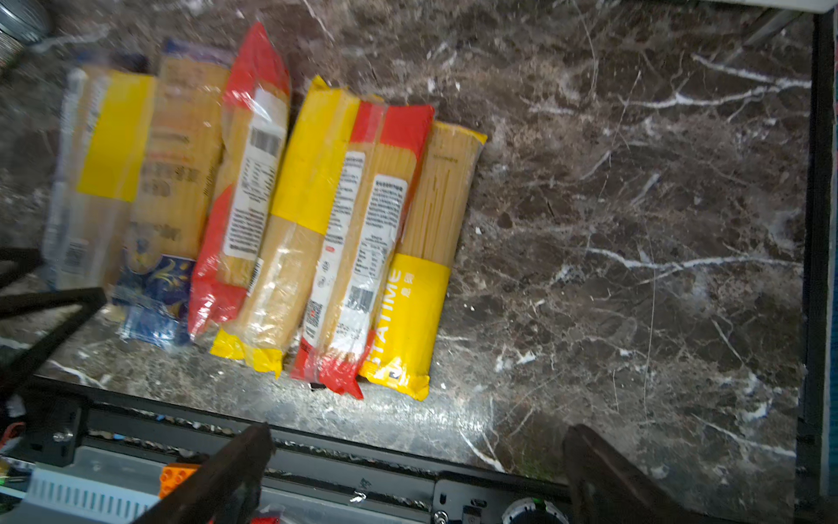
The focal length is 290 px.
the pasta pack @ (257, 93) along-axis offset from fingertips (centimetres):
27.7
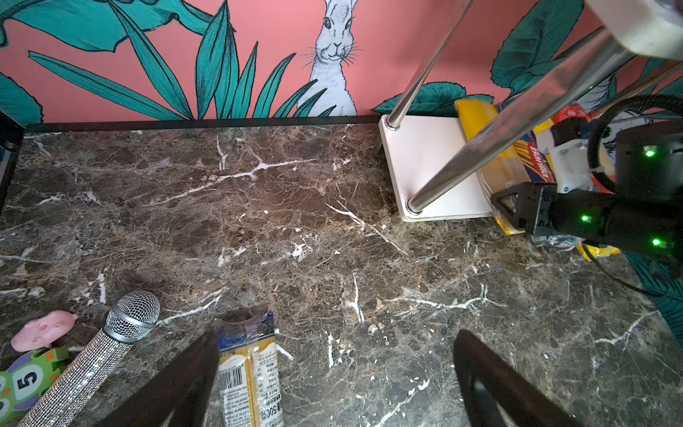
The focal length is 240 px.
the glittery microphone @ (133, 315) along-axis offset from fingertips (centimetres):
13.7
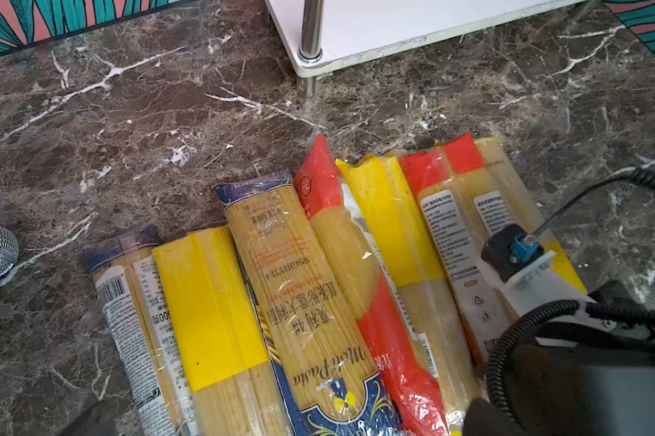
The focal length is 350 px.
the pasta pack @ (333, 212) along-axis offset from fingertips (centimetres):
26.4
